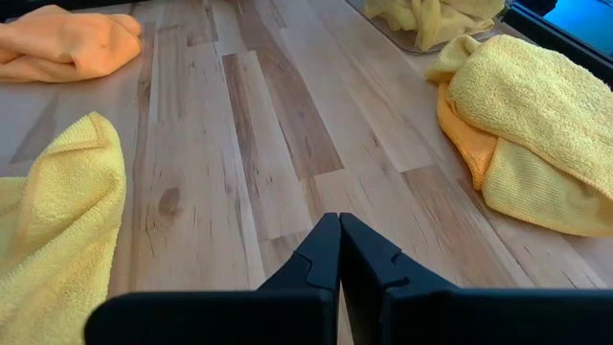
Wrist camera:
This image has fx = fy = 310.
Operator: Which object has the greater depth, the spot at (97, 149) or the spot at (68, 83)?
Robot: the spot at (68, 83)
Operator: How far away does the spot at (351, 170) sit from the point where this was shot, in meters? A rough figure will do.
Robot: approximately 0.28 m
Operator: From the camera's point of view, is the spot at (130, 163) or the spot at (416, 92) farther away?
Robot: the spot at (416, 92)
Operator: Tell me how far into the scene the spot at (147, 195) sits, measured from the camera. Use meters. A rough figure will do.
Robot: approximately 0.27 m
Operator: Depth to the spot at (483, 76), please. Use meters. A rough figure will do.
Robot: approximately 0.29 m
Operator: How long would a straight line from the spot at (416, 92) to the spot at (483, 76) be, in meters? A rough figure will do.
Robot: approximately 0.07 m
